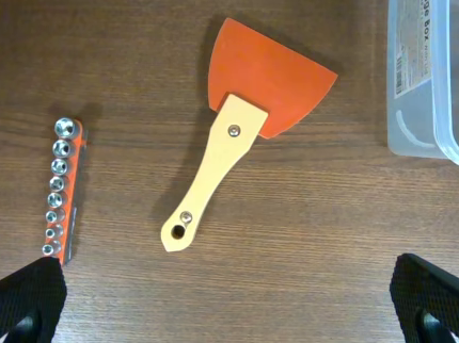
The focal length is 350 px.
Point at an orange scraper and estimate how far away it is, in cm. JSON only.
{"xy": [268, 85], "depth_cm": 26.8}
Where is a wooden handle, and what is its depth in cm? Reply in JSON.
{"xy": [237, 125], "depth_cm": 26.5}
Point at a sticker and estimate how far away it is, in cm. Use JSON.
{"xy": [413, 21], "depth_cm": 21.9}
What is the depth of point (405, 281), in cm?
9.0
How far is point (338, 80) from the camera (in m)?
0.279
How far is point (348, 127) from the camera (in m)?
0.277
